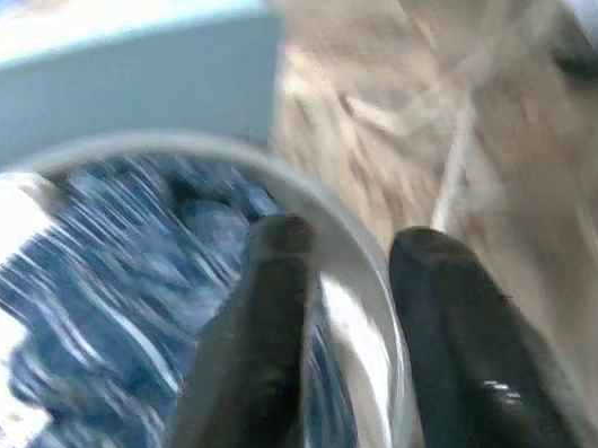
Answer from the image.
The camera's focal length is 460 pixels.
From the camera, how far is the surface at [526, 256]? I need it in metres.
0.952 m
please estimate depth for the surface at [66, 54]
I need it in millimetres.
311 mm
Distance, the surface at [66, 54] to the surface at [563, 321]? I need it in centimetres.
93.8 cm
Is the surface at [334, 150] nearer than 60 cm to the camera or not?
No
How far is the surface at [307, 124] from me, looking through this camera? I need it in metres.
1.030 m
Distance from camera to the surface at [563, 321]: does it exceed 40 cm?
Yes
